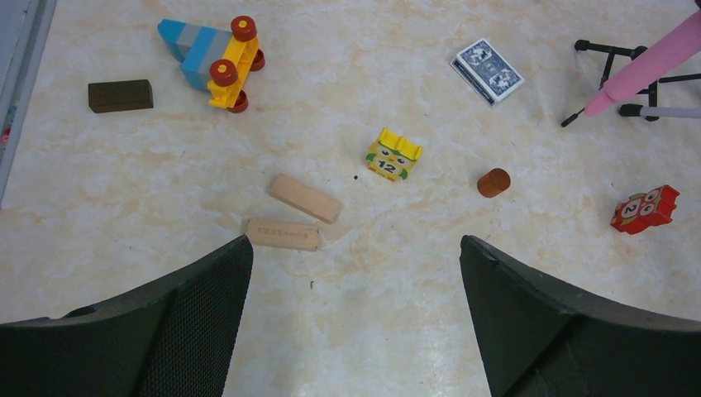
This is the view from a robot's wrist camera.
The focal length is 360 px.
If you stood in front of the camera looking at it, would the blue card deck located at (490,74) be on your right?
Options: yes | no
no
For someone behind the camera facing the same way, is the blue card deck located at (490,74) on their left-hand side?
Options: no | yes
no
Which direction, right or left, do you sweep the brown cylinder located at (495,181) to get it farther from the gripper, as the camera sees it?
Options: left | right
right
